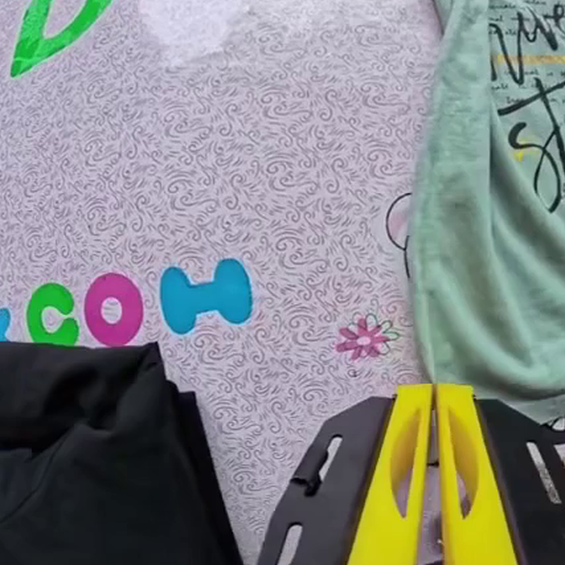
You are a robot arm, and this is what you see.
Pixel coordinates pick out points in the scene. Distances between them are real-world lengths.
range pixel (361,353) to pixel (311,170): 11 cm
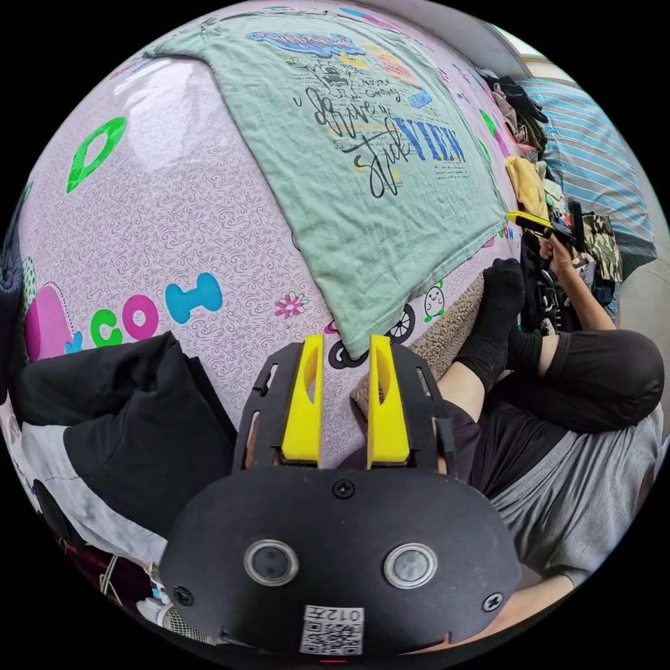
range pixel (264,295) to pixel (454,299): 31 cm
